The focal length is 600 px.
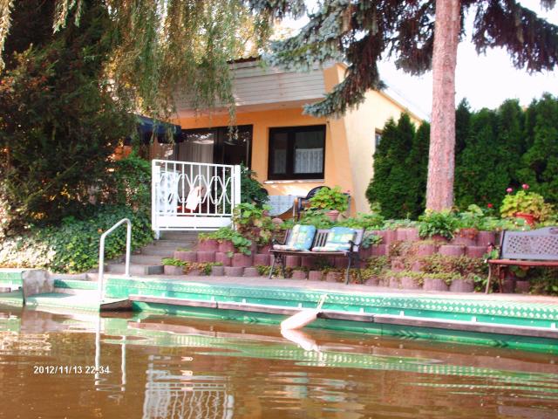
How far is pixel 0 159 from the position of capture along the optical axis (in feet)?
38.1

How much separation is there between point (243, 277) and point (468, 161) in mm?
5050

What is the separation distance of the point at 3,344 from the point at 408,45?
9122 millimetres

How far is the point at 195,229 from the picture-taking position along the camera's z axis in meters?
11.2

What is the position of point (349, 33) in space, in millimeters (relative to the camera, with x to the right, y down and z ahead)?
(1299, -3252, 11164)

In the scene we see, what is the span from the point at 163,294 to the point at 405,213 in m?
5.99

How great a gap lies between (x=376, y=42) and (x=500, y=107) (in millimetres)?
2739

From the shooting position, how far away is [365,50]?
37.6 ft

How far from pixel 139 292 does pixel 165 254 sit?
2643 millimetres

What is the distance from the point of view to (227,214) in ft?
38.8

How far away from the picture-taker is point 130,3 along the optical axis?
37.7 ft

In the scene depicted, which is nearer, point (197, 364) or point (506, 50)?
point (197, 364)

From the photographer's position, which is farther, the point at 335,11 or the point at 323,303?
the point at 335,11

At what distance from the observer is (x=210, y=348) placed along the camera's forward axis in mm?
5754

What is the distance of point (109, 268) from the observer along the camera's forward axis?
10656 millimetres

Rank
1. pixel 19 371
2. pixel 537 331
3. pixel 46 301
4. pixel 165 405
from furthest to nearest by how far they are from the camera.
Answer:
1. pixel 46 301
2. pixel 537 331
3. pixel 19 371
4. pixel 165 405

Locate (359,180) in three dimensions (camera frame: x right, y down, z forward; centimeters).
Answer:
(190, -69, 1420)

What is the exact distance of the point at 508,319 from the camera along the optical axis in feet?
20.2

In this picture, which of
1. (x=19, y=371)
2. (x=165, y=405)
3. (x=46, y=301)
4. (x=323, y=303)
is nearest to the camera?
(x=165, y=405)

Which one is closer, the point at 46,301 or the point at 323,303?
the point at 323,303

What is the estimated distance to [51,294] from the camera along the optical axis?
9016mm

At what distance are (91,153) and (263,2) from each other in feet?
14.1

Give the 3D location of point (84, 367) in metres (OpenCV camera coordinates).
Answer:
(-1.55, 1.26, 4.80)
